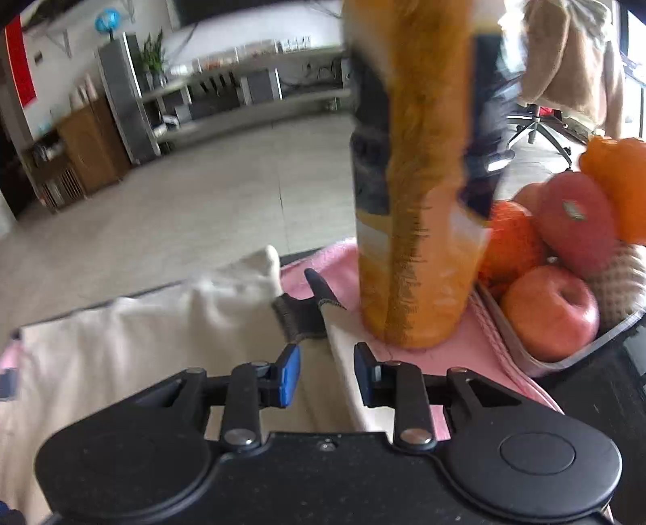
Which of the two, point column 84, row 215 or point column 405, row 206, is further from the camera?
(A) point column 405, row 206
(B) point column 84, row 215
B
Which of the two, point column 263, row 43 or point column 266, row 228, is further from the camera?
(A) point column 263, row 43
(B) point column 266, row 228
A
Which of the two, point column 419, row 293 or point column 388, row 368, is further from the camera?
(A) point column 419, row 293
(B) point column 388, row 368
A
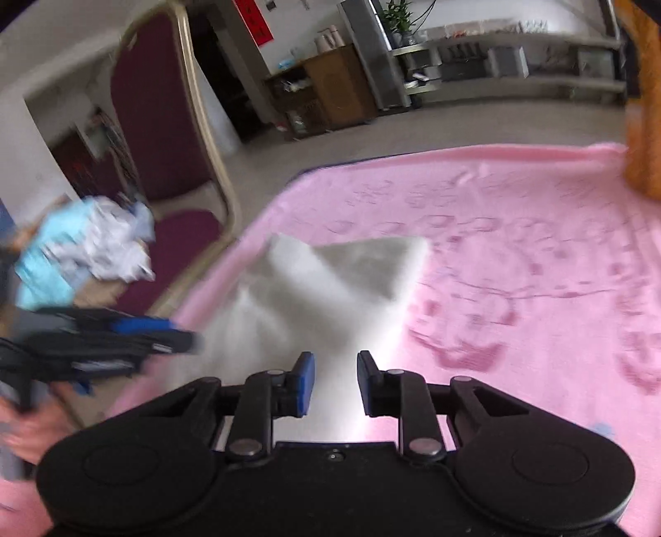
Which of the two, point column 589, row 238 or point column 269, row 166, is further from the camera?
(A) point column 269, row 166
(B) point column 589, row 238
A
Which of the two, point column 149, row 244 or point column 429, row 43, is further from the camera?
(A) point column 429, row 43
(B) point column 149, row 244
A
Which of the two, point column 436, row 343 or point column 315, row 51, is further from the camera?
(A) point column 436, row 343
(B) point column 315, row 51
B
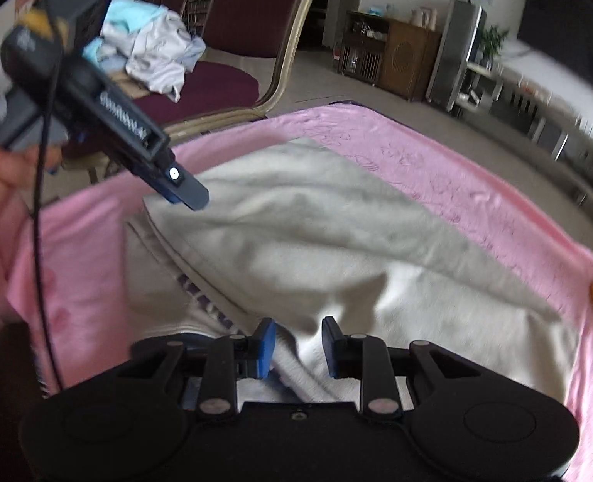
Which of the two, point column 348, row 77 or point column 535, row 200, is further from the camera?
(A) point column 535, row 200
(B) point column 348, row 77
B
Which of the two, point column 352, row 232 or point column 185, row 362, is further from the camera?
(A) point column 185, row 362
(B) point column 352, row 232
B
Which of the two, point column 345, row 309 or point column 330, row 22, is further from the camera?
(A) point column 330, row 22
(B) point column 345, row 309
A
